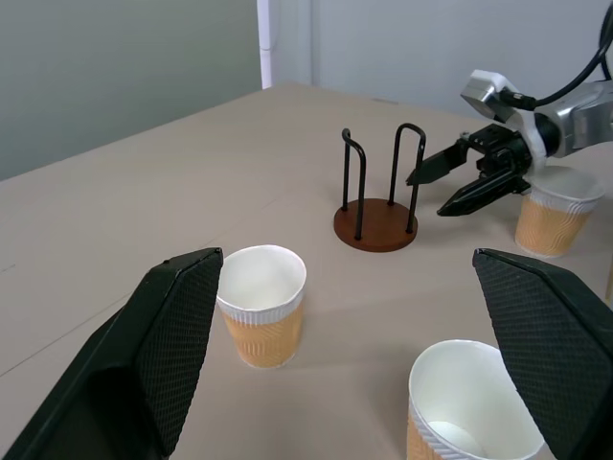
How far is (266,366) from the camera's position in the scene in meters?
0.31

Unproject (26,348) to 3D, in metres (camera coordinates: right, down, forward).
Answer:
(-0.263, 0.110, 0.351)

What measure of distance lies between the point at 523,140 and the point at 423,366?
0.849 feet

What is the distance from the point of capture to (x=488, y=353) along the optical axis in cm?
22.6

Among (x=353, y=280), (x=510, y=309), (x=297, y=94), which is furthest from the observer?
(x=297, y=94)

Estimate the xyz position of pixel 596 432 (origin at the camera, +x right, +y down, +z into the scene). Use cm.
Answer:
(4.8, 3.3, 6.2)

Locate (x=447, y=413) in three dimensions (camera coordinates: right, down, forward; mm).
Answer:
(97, 125, 257)

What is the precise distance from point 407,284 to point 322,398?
15.3 centimetres

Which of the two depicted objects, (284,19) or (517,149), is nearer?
(517,149)

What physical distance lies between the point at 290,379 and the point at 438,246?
0.23 m

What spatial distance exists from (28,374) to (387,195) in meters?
0.45

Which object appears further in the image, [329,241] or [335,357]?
[329,241]

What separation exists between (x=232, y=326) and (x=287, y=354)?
60 millimetres

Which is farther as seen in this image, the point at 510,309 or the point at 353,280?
the point at 353,280

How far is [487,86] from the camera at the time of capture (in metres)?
0.35

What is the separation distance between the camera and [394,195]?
0.53 metres

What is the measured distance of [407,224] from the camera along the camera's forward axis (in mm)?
447

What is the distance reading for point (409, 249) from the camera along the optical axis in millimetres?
436

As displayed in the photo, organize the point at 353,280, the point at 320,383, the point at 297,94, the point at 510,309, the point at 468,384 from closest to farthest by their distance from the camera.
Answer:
the point at 510,309 < the point at 468,384 < the point at 320,383 < the point at 353,280 < the point at 297,94

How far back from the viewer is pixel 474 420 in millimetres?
249

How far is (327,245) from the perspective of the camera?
0.45 meters

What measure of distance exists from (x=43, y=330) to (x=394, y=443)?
1.120 feet

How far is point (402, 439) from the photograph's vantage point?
27.0 centimetres
